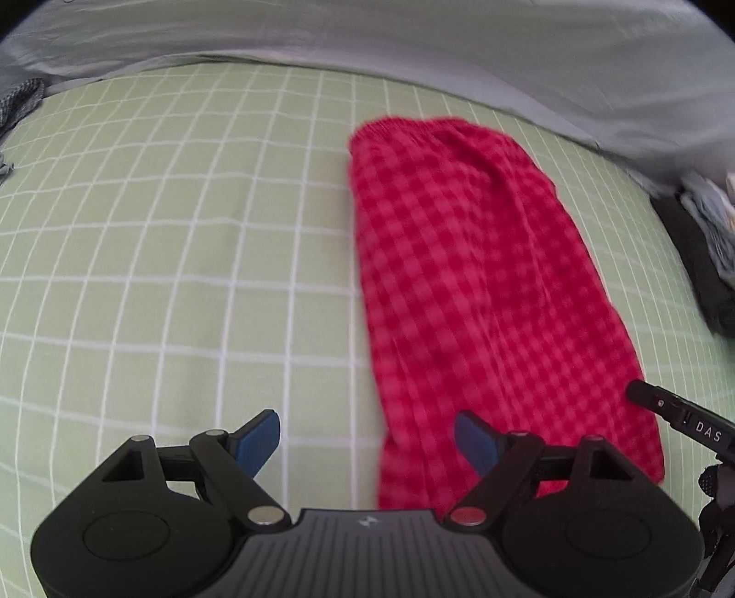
dist the green gridded bed sheet at x=161, y=258 to the spot at x=554, y=418? (Unit: metres) Just the number.
0.298
Is the spot at x=134, y=503 further away from the camera than the spot at x=395, y=319? Answer yes or no.
No
Is the distance from the camera to the spot at x=269, y=371 smaller than the distance from the camera to the spot at x=328, y=281? Answer yes or no.
Yes
From where the camera stands, is the green gridded bed sheet at x=161, y=258 or the spot at x=133, y=449 closer?
spot at x=133, y=449
Give me the depth of the spot at x=375, y=440. (Unit: metres) Just the number.
0.191
Has the spot at x=554, y=418 got more than 0.5 meters of space between it and the camera? Answer yes or no.
No
Tell me the distance between the spot at x=133, y=449 and the spot at x=395, y=319. (Unit: metres) Just the number.
0.154
